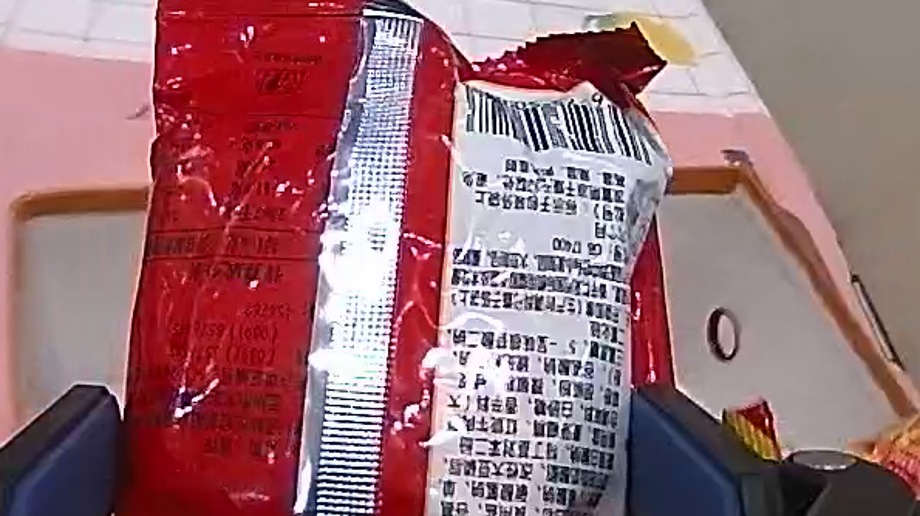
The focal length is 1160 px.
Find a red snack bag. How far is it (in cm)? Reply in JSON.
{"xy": [398, 328], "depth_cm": 14.0}
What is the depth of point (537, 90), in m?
0.157
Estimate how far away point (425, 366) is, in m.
0.138
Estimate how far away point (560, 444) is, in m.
0.136
